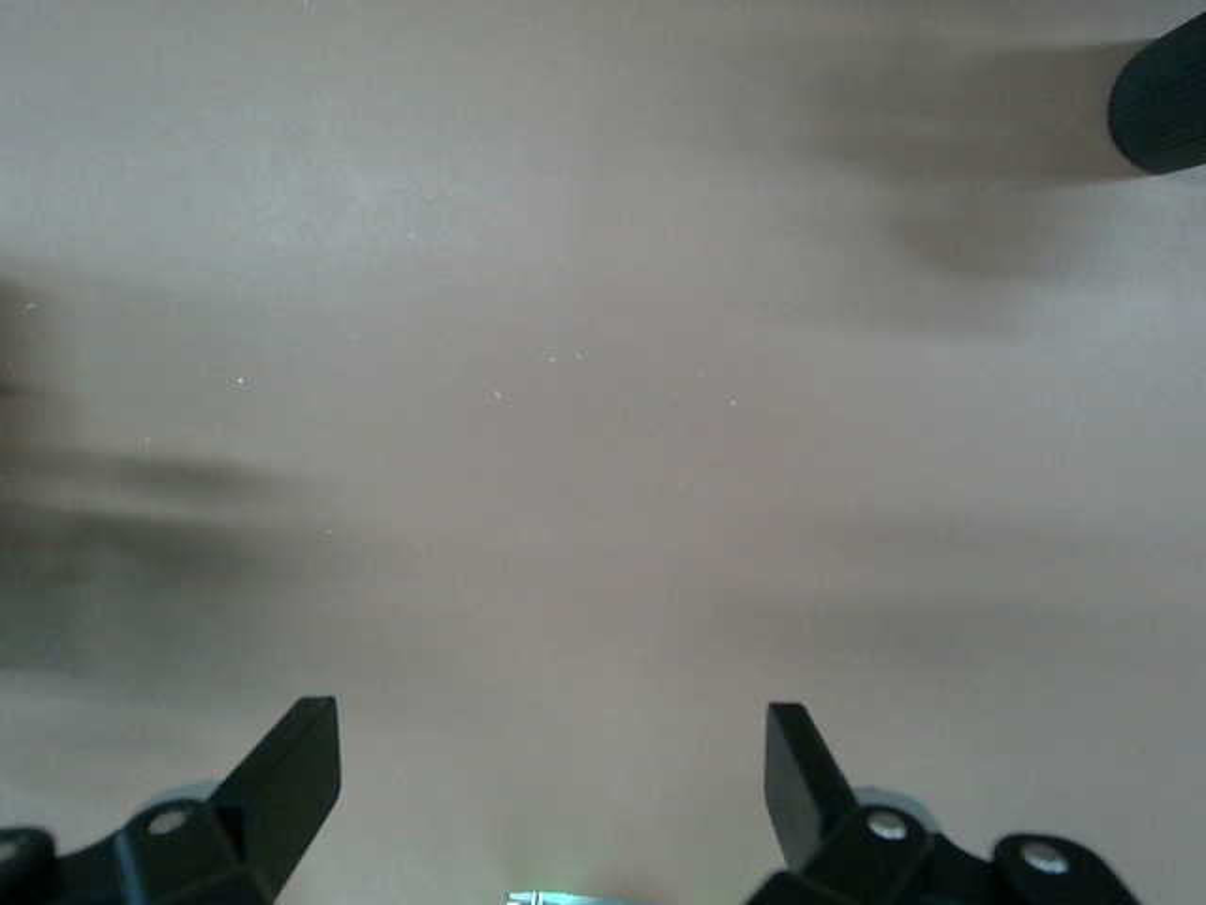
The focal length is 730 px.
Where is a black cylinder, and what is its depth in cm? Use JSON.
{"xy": [1159, 97], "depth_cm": 47.1}
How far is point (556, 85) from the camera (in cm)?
55.7
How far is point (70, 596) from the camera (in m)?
0.664
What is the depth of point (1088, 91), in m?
0.536
